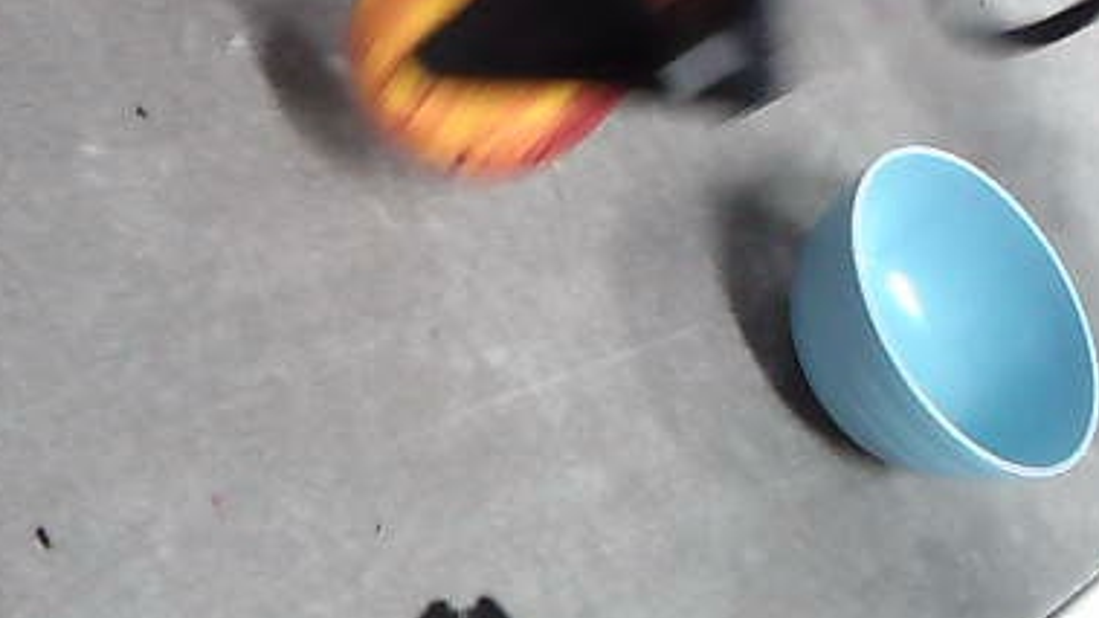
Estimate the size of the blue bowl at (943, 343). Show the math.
Physical size ≈ 11.7 cm
Edges: (826, 211), (1074, 460)
Apparent size = √((1074 - 826)² + (460 - 211)²) = 351 px
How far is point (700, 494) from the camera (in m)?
0.424
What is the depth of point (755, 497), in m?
0.437
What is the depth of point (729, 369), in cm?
45.6
